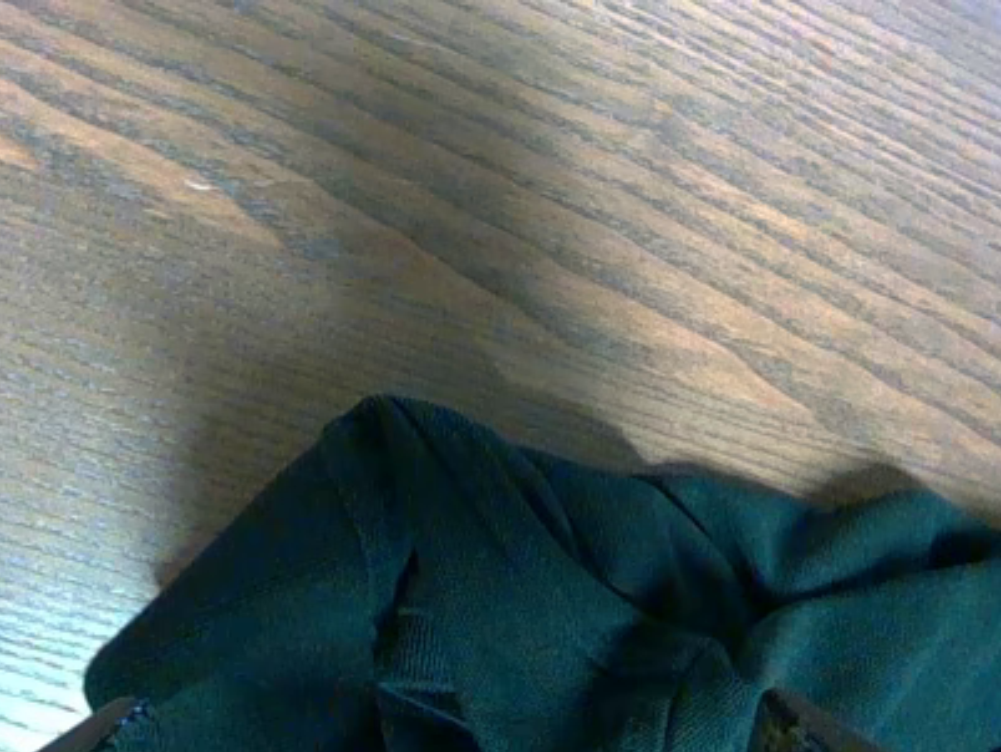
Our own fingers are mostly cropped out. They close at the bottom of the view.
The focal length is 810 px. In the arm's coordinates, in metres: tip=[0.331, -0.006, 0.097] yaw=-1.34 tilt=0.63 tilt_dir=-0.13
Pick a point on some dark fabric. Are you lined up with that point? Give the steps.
Dark fabric: at (459, 658)
Spot straight below the gripper: (335, 651)
Error right in the image ≈ 0.027 m
Error up in the image ≈ -0.001 m
Image right, in the arm's axes = (cos(yaw), sin(yaw)) = (cos(-1.34), sin(-1.34)) = (0.229, -0.973)
Image up, in the arm's axes = (-sin(yaw), cos(yaw)) = (0.973, 0.229)
Move = error right × image right + error up × image up = 0.027 × (0.229, -0.973) + (-0.001) × (0.973, 0.229) = (0.005, -0.026) m
New position = tip + move = (0.331, -0.006) + (0.005, -0.026) = (0.336, -0.032) m
Distance to move = √(0.005² + (-0.026)²) = 0.026 m
Lined up (within 0.02 m)? 0.026 ≥ 0.02, so no
